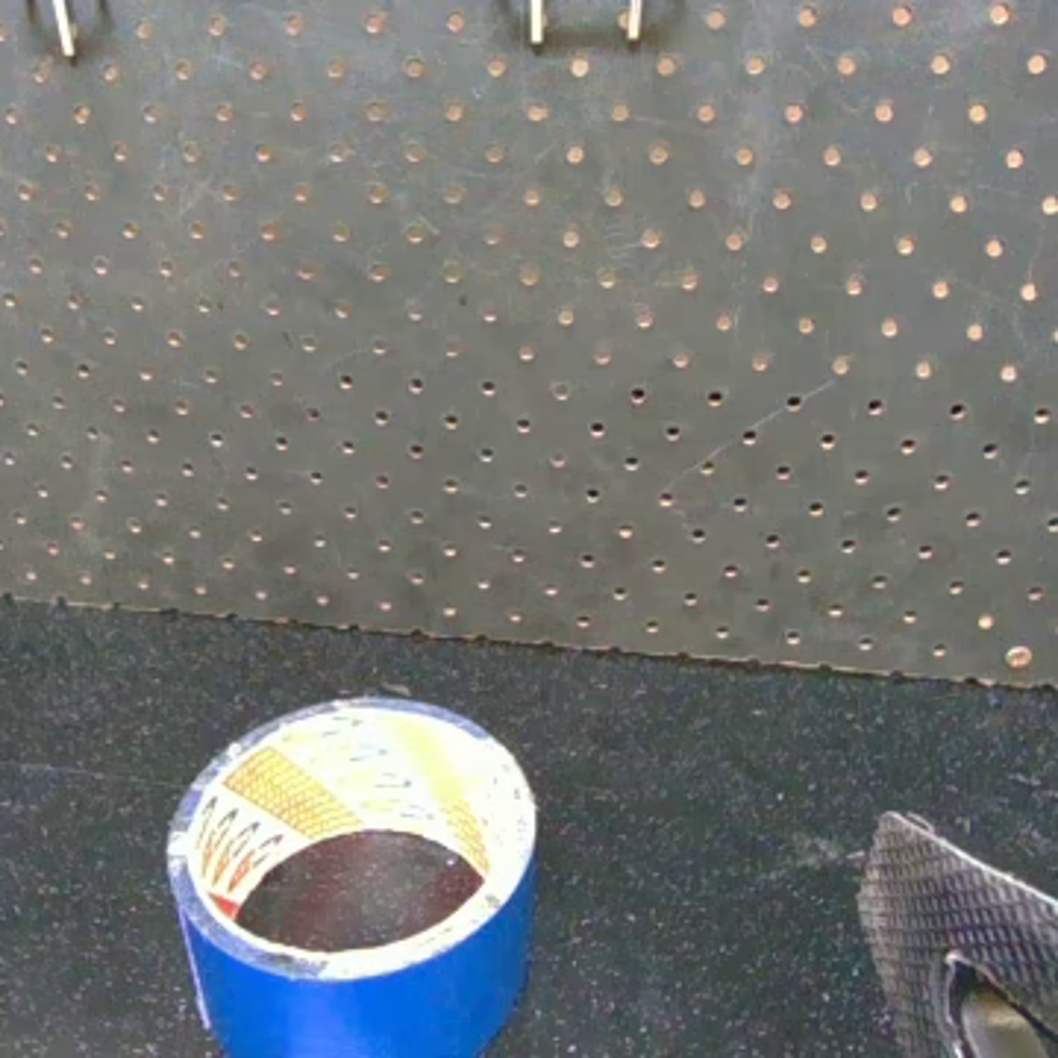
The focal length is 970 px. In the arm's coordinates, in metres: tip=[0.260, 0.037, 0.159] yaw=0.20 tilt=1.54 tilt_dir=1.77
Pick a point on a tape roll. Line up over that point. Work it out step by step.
Tape roll: at (354, 877)
Where the gripper would land: below the image
Offset right in the image ≈ -0.024 m
Offset up in the image ≈ 0.122 m
Image right, in the arm's axes = (cos(yaw), sin(yaw)) = (cos(0.20), sin(0.20)) = (0.980, 0.199)
Image up, in the arm's axes = (-sin(yaw), cos(yaw)) = (-0.199, 0.980)
Move = offset right · image right + offset up · image up = -0.024 · (0.980, 0.199) + 0.122 · (-0.199, 0.980) = (-0.048, 0.115) m
Target = tip + move = (0.260, 0.037) + (-0.048, 0.115) = (0.212, 0.152) m
Length of the move = √((-0.048)² + 0.115²) = 0.125 m
Lined up already (within 0.02 m)? 0.125 ≥ 0.02, so no
